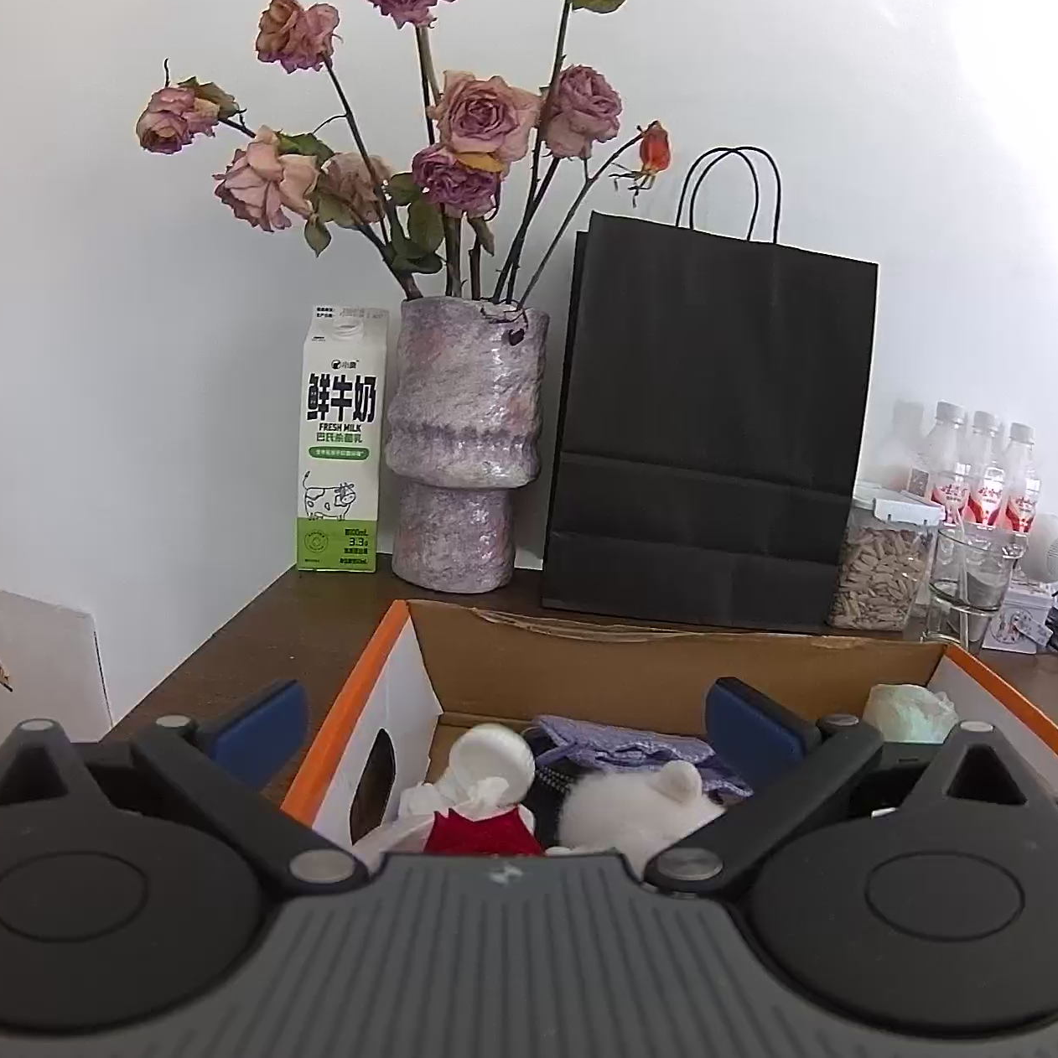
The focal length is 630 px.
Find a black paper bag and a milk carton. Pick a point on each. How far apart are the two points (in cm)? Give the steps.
Black paper bag: pixel (715, 360), depth ~ 47.8 cm
Milk carton: pixel (347, 340), depth ~ 50.8 cm
Gap in the image plane ~ 30.7 cm
Depth gap = 50.8 - 47.8 = 3.0 cm
Straight-line distance = sqrt(gap in the image plane**2 + depth gap**2) = sqrt(30.7**2 + 3.0**2) = 30.8 cm
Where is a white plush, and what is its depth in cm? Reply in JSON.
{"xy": [636, 813], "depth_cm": 17.2}
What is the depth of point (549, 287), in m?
0.554
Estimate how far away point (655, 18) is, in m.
0.484
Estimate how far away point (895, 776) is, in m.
0.080
